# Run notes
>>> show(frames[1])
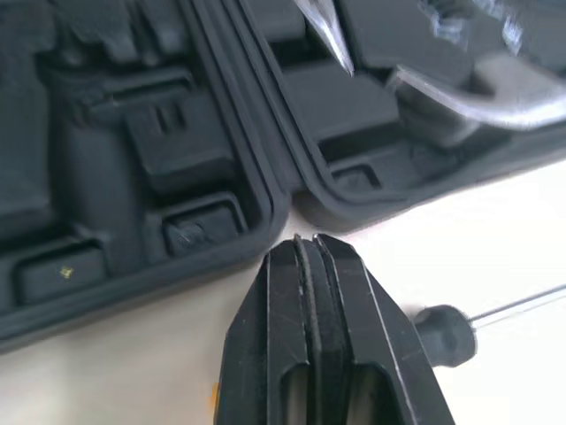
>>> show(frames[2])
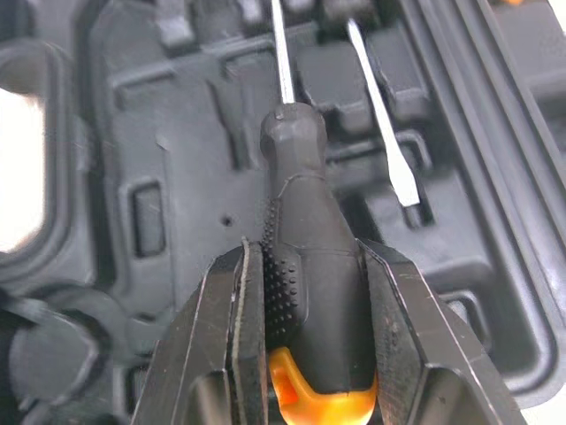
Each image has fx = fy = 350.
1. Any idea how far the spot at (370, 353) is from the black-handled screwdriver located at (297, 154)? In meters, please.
Estimated: 0.051 m.
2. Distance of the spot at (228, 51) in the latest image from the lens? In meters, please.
It's 0.144 m away.
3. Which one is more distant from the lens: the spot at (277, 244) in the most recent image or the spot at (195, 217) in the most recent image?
The spot at (195, 217) in the most recent image lies farther out.
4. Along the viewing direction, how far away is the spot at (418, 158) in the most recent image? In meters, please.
The spot at (418, 158) in the most recent image sits about 0.120 m away.
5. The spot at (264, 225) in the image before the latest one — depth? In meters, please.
The spot at (264, 225) in the image before the latest one sits about 0.112 m away.
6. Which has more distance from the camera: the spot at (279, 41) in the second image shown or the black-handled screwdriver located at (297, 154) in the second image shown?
The more distant is the spot at (279, 41) in the second image shown.
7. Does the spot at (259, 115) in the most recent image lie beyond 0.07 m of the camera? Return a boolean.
True
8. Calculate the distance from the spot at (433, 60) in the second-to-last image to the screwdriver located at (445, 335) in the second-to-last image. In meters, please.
That's roughly 0.114 m.
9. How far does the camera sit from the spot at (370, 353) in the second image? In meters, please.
About 0.074 m from the camera.
